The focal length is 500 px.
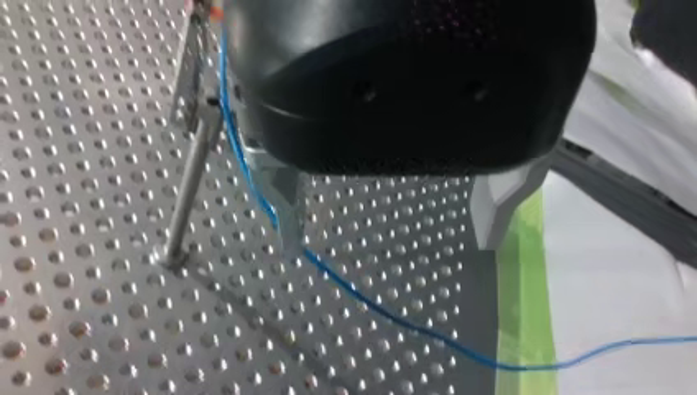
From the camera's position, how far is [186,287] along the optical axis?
28.6cm

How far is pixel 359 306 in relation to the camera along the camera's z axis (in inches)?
12.89

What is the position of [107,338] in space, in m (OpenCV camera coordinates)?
(-0.125, 0.063, 0.254)

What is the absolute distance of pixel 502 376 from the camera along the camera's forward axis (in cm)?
34.4

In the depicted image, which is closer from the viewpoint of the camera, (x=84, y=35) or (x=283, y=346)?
(x=283, y=346)

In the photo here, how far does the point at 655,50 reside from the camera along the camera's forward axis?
92.6 centimetres

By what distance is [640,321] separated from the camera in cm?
44.3

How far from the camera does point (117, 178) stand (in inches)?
12.11

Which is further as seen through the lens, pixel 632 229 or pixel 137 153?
pixel 632 229

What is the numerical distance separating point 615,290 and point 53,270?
438mm

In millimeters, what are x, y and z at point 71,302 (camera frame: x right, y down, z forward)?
(-145, 45, 257)

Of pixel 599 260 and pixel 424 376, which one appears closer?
pixel 424 376

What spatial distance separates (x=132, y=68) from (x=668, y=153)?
660 mm

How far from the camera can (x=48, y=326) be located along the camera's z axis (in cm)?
24.6

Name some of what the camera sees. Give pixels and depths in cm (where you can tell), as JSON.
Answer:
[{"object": "green tape", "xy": [518, 272], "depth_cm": 41.2}, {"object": "blue cable", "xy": [370, 305]}, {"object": "post", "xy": [189, 176], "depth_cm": 23.7}]

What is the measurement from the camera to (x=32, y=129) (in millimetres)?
301

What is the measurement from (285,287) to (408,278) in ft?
0.305

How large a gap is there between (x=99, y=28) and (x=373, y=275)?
27.0 cm
